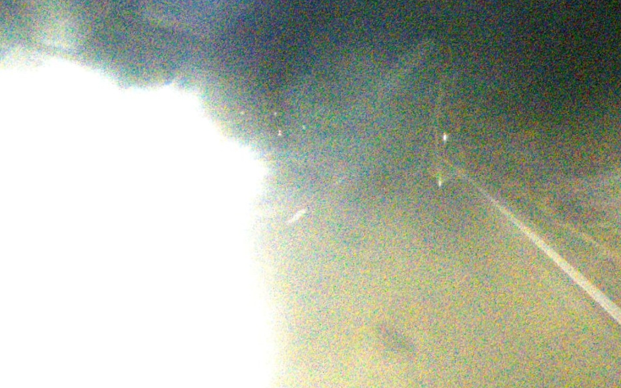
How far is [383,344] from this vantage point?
24.3ft

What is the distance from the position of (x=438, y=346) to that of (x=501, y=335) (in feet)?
2.26

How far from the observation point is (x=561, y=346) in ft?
24.3

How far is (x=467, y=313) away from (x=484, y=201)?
12.1 metres

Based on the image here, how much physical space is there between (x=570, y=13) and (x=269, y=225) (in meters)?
30.8

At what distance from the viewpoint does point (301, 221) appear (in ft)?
56.6

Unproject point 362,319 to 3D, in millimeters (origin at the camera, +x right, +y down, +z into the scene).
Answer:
(419, 956, 8635)

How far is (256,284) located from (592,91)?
31915 mm

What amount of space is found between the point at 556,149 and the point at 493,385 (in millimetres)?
39060

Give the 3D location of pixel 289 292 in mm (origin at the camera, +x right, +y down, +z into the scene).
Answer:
(-185, 866, 10016)

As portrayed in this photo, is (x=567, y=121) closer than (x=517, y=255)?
No

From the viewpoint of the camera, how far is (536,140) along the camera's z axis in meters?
53.3

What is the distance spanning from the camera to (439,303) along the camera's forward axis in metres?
9.28

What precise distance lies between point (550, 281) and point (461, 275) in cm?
100

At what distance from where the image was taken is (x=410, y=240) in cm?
1399

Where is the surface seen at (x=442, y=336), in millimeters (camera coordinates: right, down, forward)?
(982, 1010, 7942)

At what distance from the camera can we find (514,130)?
6050 centimetres

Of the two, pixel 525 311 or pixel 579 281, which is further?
pixel 579 281

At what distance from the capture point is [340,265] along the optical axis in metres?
11.8

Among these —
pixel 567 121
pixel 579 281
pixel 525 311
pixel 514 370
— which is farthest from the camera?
pixel 567 121

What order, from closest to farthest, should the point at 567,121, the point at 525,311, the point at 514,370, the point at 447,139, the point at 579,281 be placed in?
the point at 514,370
the point at 525,311
the point at 579,281
the point at 567,121
the point at 447,139

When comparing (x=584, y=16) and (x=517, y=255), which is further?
(x=584, y=16)

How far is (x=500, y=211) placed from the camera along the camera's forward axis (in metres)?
18.8
